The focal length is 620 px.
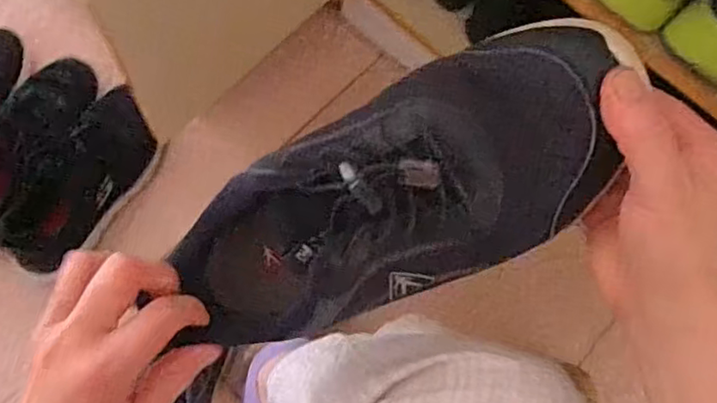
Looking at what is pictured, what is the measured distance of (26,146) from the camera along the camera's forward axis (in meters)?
0.797

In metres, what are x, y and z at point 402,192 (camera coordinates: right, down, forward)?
(0.023, -0.004, 0.323)

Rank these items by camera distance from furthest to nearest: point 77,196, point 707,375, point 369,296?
point 77,196 > point 369,296 > point 707,375

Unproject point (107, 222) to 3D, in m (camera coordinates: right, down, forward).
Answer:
(-0.352, 0.029, 0.843)

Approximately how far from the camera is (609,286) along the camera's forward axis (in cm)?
31.2

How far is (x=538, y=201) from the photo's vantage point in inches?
12.71

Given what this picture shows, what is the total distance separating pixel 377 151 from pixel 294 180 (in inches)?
1.82

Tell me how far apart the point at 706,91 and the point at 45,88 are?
798 millimetres

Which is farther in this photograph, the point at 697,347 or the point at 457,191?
the point at 457,191

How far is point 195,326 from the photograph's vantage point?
33.7 centimetres

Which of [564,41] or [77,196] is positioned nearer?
[564,41]

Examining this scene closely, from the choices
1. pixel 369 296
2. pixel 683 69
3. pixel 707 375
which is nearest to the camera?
pixel 707 375

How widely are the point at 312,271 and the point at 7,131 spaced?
647 millimetres

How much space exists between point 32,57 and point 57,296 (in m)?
0.717

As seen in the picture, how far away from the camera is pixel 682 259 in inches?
10.97

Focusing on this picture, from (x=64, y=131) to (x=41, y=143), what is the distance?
33mm

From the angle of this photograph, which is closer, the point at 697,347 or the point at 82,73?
the point at 697,347

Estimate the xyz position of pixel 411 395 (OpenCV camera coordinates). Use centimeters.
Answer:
(3.1, 11.7, 36.9)

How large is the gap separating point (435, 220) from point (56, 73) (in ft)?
2.373

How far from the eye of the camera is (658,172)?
0.281 meters

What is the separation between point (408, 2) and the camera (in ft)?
2.946

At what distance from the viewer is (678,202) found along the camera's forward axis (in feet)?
0.911

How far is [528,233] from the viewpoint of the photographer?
13.07 inches
